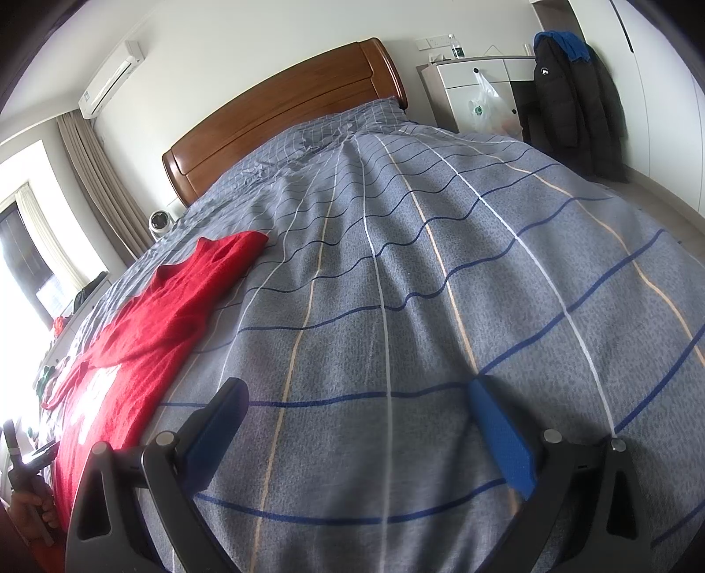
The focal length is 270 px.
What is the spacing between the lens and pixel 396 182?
0.770 ft

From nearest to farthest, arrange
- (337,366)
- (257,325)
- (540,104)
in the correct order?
(337,366) < (257,325) < (540,104)

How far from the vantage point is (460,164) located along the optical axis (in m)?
0.210

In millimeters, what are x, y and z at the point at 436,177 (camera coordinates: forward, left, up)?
(210, -69, 107)

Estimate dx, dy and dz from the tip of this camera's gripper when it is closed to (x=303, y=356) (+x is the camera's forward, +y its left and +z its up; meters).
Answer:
(0.000, 0.027, 0.010)

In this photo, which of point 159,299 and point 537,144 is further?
point 537,144

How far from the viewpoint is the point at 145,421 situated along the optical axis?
5.74 inches

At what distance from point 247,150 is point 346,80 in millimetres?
783

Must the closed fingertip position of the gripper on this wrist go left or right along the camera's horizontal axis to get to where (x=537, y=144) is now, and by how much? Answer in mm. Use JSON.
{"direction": "right", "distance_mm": 1131}

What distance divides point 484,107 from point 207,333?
1512 mm

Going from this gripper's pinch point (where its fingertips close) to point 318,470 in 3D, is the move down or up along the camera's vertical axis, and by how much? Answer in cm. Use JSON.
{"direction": "down", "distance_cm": 2.3}

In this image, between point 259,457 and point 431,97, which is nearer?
point 259,457

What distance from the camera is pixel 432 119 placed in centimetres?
145.8

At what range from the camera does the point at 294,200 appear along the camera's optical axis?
345mm

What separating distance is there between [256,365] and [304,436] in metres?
0.052

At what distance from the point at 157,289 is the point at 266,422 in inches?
15.92

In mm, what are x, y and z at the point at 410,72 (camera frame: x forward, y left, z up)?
(1250, -345, 1460)

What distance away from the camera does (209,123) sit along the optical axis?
1345 mm

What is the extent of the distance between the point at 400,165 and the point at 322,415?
25.8 cm

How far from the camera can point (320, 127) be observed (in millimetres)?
1202

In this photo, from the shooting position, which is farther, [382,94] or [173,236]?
[382,94]

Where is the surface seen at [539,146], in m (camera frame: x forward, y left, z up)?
(1.203, -1.137, 0.973)

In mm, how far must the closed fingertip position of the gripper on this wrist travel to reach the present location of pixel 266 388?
45

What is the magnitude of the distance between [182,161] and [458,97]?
1869 mm

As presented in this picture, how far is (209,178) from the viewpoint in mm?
1612

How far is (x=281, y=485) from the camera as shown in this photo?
0.080 meters

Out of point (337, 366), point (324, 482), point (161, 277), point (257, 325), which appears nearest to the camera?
point (324, 482)
